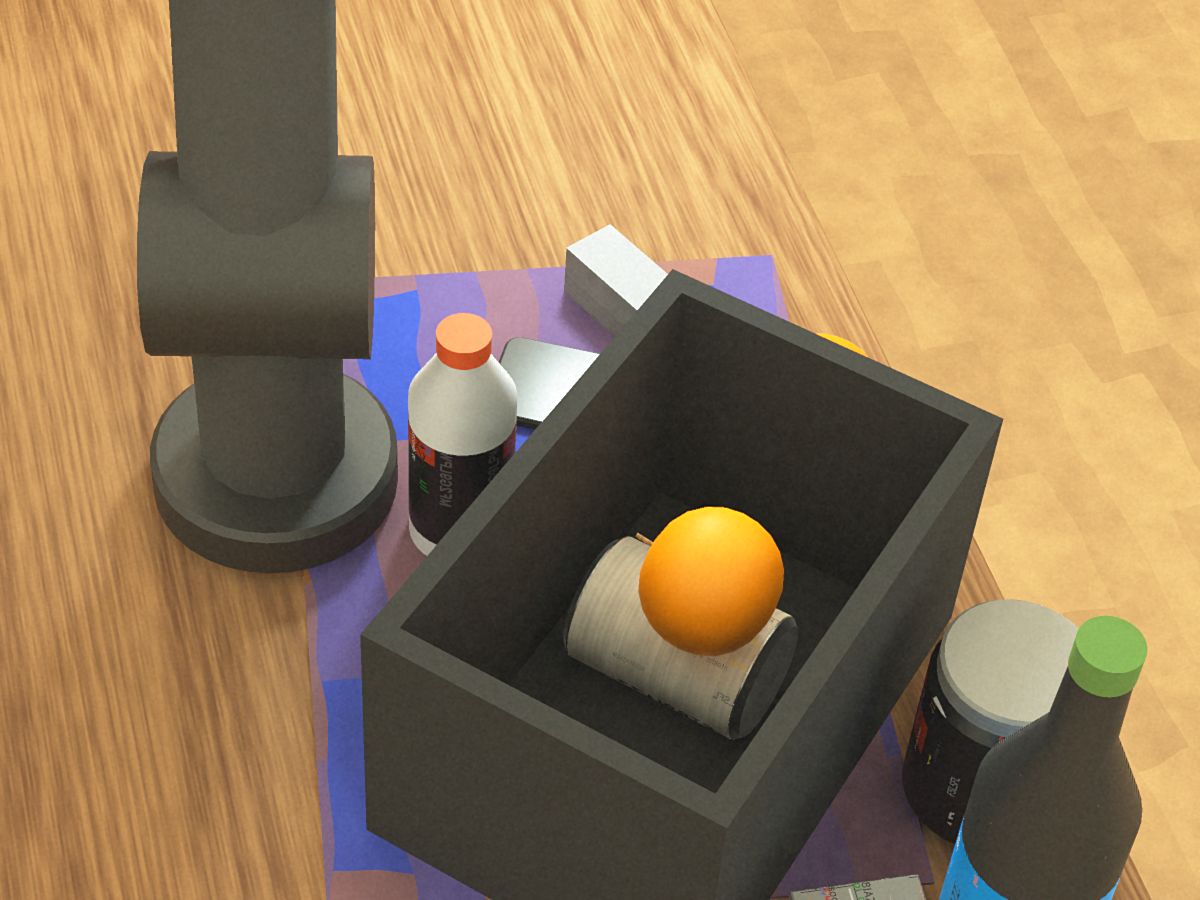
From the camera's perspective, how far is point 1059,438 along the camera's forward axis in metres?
2.592

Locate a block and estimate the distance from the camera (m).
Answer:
(610, 277), 1.528 m

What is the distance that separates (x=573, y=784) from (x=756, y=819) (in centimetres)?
8.8

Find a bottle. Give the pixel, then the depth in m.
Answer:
(1058, 787), 1.071 m

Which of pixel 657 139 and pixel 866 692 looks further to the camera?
pixel 657 139

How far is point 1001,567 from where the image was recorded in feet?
8.104

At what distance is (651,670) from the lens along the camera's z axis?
1.313 metres

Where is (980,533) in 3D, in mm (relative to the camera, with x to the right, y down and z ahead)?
(387, 85, 2498)

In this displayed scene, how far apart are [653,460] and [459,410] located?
0.471 feet

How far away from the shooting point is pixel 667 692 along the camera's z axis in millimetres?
1316

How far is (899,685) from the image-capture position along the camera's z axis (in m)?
1.355

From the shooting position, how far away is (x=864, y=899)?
1.197m

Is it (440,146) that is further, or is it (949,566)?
(440,146)

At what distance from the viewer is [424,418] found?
1338mm

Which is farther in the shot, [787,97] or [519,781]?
[787,97]

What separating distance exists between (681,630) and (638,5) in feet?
2.192

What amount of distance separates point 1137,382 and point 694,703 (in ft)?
4.786

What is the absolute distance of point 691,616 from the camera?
48.81 inches

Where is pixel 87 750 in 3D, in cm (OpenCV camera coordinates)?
(-27.6, 16.2, 132.3)
